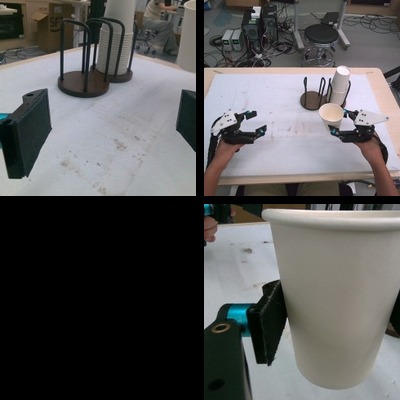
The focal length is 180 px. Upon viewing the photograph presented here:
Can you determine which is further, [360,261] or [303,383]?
[303,383]

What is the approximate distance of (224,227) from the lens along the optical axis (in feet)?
1.76

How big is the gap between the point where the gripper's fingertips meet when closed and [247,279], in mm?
264

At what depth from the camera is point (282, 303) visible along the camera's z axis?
98 millimetres

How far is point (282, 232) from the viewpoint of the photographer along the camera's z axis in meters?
0.07

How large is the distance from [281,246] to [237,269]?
1.040ft

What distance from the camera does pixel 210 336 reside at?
6.5cm

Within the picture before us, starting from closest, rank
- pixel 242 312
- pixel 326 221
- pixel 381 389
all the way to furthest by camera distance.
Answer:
pixel 326 221
pixel 242 312
pixel 381 389

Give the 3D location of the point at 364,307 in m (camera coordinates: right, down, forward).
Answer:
(0.026, 0.002, 0.072)

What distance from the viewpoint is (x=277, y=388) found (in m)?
0.19

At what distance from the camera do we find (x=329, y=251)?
0.198 ft

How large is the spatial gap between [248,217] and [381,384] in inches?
73.97

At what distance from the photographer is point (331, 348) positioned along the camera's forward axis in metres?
0.09

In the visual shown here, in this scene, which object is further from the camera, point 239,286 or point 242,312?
point 239,286

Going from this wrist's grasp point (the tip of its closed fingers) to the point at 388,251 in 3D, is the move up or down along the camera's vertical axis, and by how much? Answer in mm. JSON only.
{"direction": "up", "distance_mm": 24}

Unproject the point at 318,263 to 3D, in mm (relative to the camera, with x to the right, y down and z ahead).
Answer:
(6, -14, 64)

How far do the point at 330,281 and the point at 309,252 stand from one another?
1.3 centimetres

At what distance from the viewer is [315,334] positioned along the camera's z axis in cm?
8.6

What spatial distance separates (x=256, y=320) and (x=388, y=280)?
2.19 inches

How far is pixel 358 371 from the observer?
0.10m

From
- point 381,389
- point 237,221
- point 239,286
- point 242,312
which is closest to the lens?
point 242,312

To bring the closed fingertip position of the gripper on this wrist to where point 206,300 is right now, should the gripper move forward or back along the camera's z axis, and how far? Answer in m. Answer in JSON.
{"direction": "forward", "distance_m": 0.181}

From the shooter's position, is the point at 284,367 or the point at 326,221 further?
the point at 284,367

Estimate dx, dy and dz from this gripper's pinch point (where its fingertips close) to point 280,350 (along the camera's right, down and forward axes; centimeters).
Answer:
(-4.8, 5.4, 11.5)

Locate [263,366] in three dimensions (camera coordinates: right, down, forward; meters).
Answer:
(-0.043, 0.074, 0.209)

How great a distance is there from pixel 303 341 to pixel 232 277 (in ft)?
0.94
